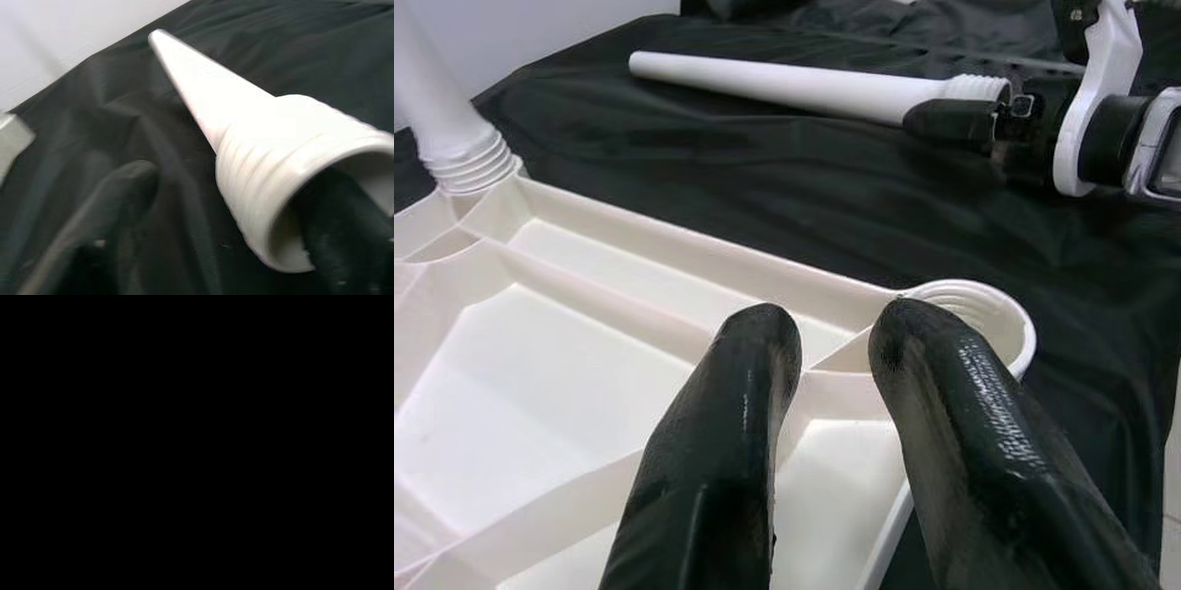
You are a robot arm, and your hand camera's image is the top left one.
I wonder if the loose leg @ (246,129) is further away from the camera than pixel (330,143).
Yes.
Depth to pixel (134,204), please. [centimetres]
7.3 cm.
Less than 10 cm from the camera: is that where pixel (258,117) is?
Yes.
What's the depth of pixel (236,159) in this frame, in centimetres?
8.1 cm.
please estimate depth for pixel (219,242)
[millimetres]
107 mm.
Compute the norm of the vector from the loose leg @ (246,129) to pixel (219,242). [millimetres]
54 mm.
